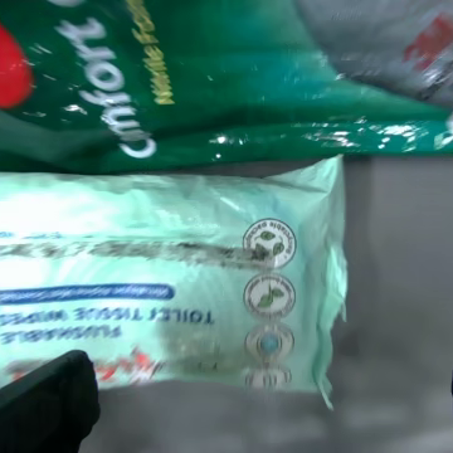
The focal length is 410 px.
Q1. Distance from the jaw tips to the mint-green tissue pack @ (170, 272) along the approach axis?
A) 2.2 centimeters
B) 4.7 centimeters
A1. A) 2.2 centimeters

Q2. How far sideways must you move the gripper to be aligned with the mint-green tissue pack @ (170, 272)?
A) right: 2.9 centimeters
B) left: 2.9 centimeters
A2. B) left: 2.9 centimeters

